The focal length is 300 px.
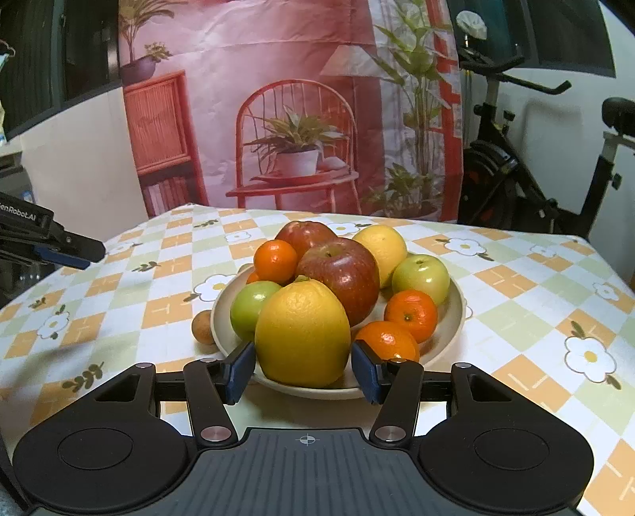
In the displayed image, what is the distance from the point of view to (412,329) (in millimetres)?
178

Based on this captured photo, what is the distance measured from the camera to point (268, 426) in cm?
15.5

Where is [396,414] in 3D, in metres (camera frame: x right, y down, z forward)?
(0.022, 0.033, 0.064)

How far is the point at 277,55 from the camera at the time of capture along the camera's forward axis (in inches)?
28.78

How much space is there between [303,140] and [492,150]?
0.784 m

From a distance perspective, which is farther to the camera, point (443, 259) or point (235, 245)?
point (235, 245)

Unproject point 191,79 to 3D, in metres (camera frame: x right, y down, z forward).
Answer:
(-0.338, -0.596, 0.698)

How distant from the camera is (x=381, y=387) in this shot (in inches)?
3.53

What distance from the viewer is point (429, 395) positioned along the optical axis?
3.33 inches

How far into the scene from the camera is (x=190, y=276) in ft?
1.103

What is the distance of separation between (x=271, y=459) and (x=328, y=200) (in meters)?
1.005

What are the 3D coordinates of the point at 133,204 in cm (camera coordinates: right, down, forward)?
(-72.6, -30.9, 108.3)

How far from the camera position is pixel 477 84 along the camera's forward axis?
3.057ft

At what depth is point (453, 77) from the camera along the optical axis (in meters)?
0.874

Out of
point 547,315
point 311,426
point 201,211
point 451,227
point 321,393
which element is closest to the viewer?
point 321,393

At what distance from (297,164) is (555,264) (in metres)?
0.813

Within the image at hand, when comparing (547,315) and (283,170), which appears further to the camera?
(283,170)

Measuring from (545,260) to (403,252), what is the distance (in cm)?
22.2

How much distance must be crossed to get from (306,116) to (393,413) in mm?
960

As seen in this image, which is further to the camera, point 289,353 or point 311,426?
point 311,426

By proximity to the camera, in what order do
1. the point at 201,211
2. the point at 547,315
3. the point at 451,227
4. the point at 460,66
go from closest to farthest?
the point at 547,315 < the point at 451,227 < the point at 201,211 < the point at 460,66

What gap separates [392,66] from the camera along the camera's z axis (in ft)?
2.700

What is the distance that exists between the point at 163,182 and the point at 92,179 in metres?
0.503
